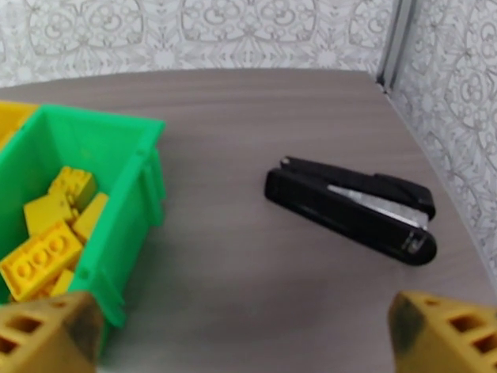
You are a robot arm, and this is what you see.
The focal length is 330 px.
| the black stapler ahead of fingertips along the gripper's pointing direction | 13.9 centimeters |
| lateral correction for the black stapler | right |
